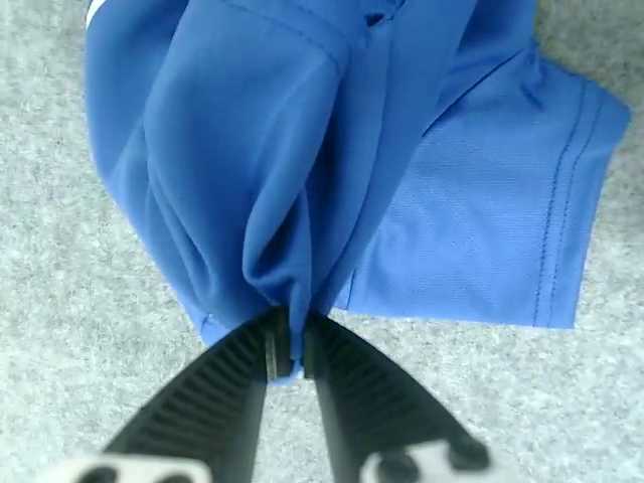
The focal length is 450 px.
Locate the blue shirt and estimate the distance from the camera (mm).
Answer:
[301,151], 122 mm

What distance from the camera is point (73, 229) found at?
235 millimetres

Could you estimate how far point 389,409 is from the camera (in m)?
0.091

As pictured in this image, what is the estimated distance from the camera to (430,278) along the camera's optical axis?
21.7 centimetres

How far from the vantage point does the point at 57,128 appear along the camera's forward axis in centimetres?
21.6

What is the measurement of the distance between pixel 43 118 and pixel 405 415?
0.705 ft

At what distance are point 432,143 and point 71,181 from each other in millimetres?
174

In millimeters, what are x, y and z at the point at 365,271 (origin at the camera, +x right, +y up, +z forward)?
(22, -14, 219)

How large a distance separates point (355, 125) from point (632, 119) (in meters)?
0.124

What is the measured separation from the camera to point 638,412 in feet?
0.730

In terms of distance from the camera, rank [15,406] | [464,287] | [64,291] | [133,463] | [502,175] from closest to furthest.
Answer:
[133,463]
[502,175]
[464,287]
[64,291]
[15,406]

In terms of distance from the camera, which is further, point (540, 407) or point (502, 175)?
point (540, 407)

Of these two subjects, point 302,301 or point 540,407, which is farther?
point 540,407

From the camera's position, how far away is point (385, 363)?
0.344 feet

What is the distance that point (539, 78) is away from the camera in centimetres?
17.7

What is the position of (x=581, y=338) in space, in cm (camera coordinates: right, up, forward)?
(12.3, -4.5, 21.5)

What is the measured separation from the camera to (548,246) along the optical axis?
0.202 m

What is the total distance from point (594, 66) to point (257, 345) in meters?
0.164
